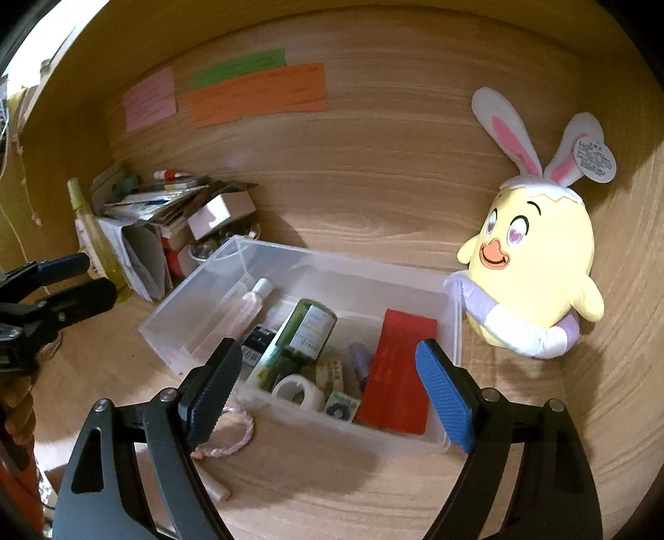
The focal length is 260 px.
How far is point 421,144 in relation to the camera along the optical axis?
25.5 cm

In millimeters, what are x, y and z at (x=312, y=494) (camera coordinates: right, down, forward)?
(-11, 170, 145)

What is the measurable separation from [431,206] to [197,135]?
1.156 ft

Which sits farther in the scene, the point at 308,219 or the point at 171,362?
the point at 308,219

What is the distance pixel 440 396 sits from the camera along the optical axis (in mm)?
80

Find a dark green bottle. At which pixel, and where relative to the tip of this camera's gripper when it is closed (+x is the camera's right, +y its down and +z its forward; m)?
(309, 332), offset (-0.016, 0.012, 0.088)

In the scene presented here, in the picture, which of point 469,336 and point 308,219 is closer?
point 469,336

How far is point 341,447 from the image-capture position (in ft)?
0.579

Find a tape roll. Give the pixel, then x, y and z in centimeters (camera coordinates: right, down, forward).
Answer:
(296,390), at (-2.5, 9.5, 19.8)

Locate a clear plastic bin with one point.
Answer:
(199, 290)

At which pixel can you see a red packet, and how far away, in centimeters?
(398, 374), 19.4 centimeters

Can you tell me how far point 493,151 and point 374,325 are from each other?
0.827 feet

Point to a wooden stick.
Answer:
(217,489)

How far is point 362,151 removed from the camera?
0.282m

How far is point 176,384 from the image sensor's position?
0.733 feet

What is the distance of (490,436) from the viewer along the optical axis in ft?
0.158

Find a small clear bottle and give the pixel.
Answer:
(253, 301)

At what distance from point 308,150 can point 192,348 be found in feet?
0.895

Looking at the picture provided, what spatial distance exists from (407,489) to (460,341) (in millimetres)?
126

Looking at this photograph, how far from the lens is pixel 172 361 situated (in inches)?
8.28

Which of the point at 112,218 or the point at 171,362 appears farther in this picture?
the point at 112,218

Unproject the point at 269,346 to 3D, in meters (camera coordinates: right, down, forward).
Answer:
(-0.056, 0.070, 0.244)

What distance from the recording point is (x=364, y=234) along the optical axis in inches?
13.80
